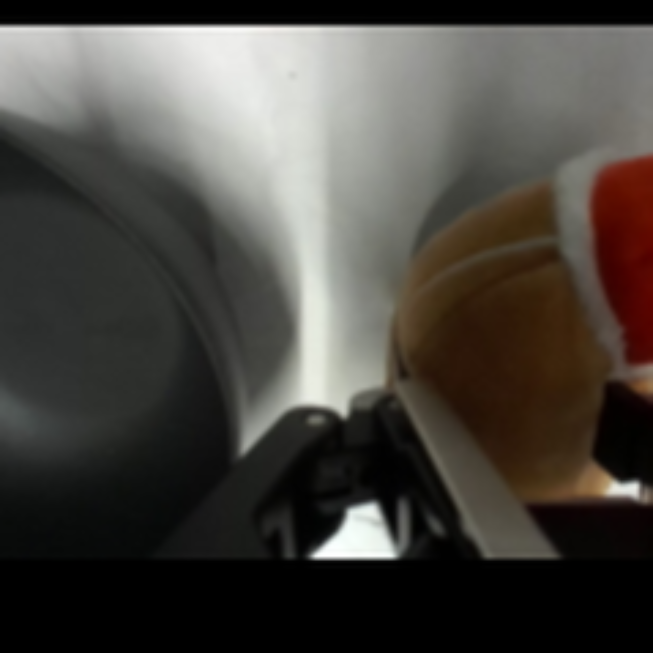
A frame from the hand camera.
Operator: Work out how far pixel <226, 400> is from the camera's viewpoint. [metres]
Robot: 0.127 meters.
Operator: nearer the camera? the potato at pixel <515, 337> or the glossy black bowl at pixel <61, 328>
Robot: The potato.
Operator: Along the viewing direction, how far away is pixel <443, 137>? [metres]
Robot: 0.150 meters.
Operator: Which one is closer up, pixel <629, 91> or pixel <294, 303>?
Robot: Pixel <629, 91>.
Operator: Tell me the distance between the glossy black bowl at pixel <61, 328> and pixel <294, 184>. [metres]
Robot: 0.105 meters.
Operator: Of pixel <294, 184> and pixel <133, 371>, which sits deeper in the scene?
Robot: Pixel <133, 371>.
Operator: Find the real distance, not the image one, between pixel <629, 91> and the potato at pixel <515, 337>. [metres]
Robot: 0.085 meters.
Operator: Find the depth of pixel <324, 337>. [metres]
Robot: 0.186 meters.
